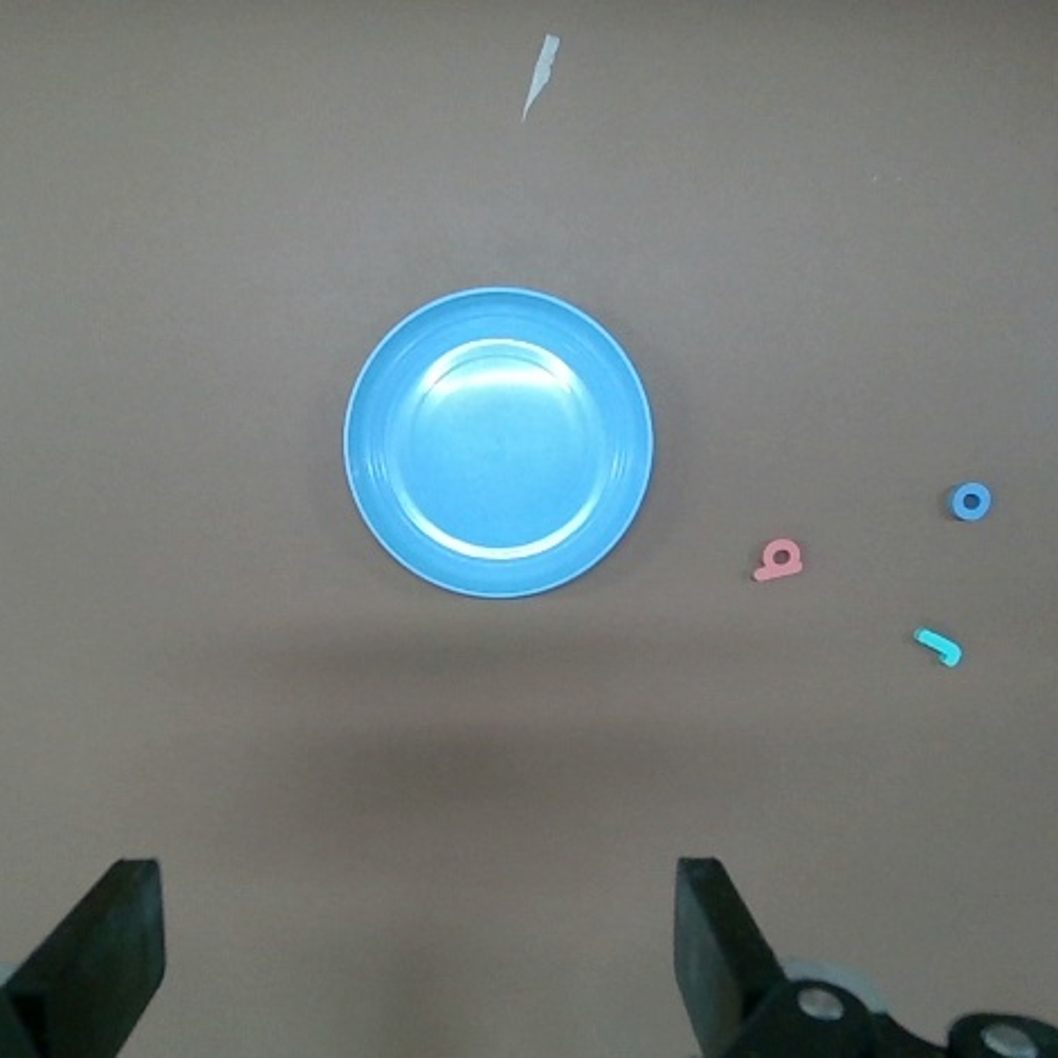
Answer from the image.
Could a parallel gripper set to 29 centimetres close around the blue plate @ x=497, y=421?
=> yes
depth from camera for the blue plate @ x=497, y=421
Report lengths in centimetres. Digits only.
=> 57.4
